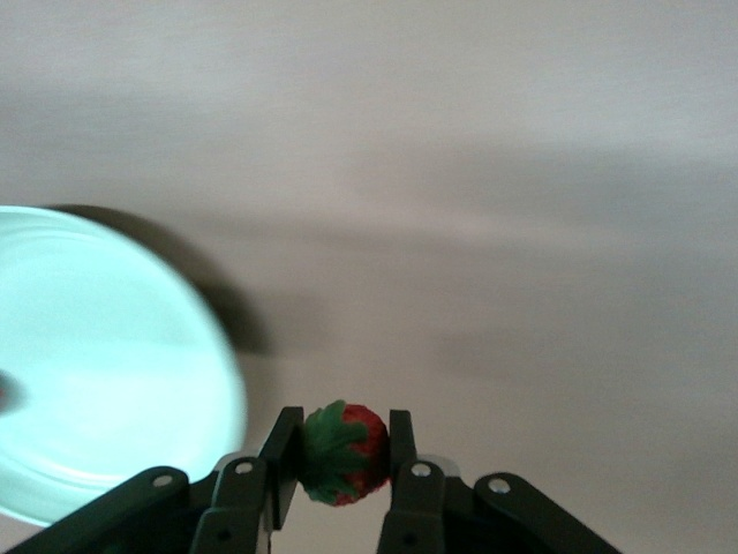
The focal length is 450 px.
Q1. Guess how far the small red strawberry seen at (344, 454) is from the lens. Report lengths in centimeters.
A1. about 13.7 centimeters

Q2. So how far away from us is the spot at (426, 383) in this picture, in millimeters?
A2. about 261 millimeters

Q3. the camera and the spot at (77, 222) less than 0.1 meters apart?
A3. no

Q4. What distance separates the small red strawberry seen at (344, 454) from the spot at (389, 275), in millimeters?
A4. about 120 millimeters

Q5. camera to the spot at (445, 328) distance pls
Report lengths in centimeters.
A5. about 25.0 centimeters

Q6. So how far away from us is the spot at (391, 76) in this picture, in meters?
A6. about 0.209 meters

